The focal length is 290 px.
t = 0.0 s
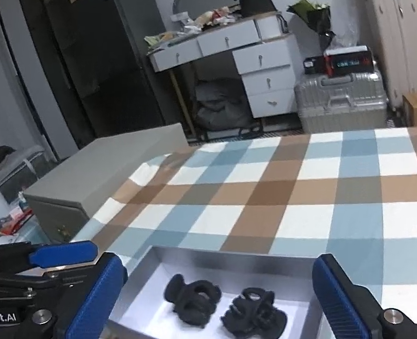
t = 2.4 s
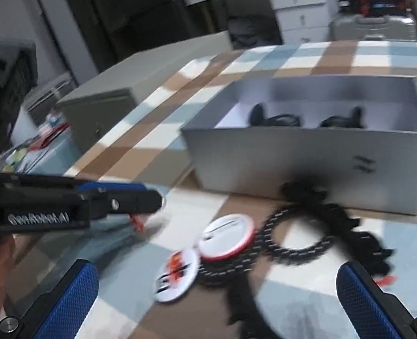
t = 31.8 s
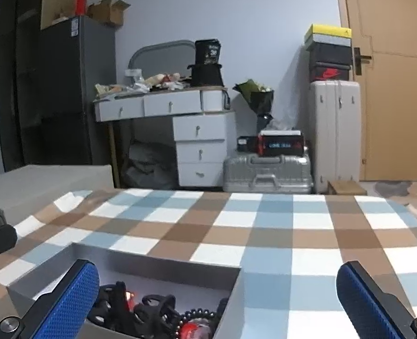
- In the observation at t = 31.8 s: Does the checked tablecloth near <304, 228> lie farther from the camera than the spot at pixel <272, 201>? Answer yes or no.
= no
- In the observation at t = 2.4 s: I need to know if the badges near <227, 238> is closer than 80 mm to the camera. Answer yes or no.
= no
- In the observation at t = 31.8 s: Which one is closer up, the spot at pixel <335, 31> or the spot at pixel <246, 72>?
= spot at pixel <335, 31>
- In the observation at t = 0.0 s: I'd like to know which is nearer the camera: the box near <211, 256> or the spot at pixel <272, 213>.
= box near <211, 256>
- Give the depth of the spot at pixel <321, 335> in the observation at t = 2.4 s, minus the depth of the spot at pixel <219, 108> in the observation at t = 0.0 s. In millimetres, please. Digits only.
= -1914
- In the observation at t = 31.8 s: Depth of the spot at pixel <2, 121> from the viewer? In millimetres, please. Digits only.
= 2308
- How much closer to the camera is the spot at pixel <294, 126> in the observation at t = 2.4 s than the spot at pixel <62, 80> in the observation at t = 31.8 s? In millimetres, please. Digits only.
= 1688
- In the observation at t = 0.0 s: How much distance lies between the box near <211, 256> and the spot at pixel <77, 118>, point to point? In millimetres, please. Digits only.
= 2818
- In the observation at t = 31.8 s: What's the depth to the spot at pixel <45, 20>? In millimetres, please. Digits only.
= 1954
